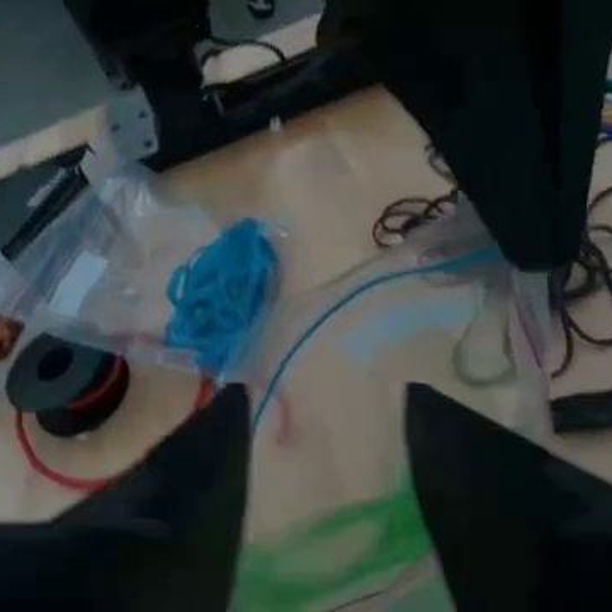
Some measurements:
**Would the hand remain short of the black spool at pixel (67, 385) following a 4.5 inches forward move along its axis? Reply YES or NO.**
YES

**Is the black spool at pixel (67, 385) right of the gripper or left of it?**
left

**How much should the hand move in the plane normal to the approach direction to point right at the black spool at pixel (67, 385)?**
5.5 inches to the left and 3.8 inches down

